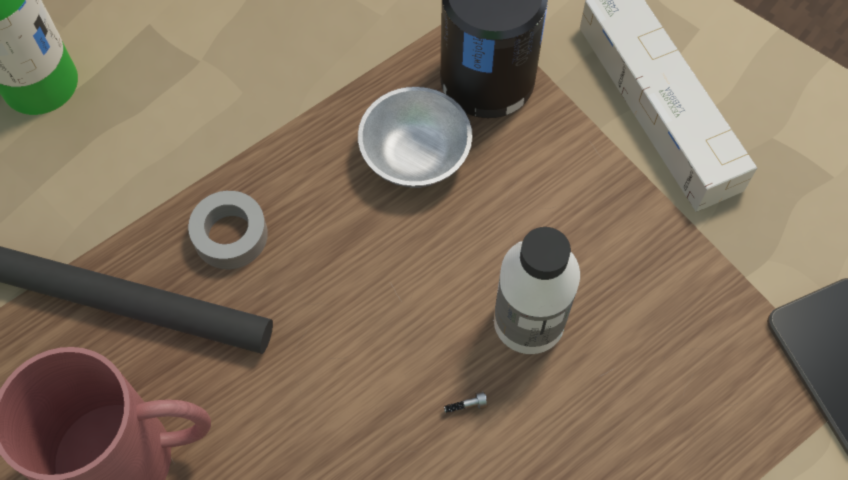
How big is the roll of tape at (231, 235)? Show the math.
True span: about 5.8 cm
Edges: (211, 195), (246, 264)
Span in the image = sqrt((246 - 211)^2 + (264 - 195)^2) = 77 px
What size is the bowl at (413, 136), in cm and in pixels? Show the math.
True span: about 8.0 cm
Edges: (377, 173), (451, 99)
Span in the image = sqrt((451 - 377)^2 + (173 - 99)^2) = 105 px
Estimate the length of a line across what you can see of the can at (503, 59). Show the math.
True span: about 7.2 cm
Edges: (440, 59), (538, 59)
Span in the image = 538 - 440 = 98 px
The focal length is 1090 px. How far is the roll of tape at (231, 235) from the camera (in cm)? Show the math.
Distance from the camera = focal length * true span / span in the image = 1090 * 5.8 / 77 = 82.1 cm
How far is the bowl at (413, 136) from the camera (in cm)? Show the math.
Distance from the camera = focal length * true span / span in the image = 1090 * 8.0 / 105 = 83.0 cm
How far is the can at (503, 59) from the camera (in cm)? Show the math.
Distance from the camera = focal length * true span / span in the image = 1090 * 7.2 / 98 = 80.1 cm
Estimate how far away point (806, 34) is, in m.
1.757
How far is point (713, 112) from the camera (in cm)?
80.1
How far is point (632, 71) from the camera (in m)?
0.816
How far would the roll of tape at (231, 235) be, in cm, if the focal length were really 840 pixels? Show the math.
Distance from the camera = focal length * true span / span in the image = 840 * 5.8 / 77 = 63.3 cm
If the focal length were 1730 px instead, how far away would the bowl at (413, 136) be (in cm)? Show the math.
Distance from the camera = focal length * true span / span in the image = 1730 * 8.0 / 105 = 131.8 cm
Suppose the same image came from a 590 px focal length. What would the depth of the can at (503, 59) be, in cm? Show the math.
Distance from the camera = focal length * true span / span in the image = 590 * 7.2 / 98 = 43.3 cm
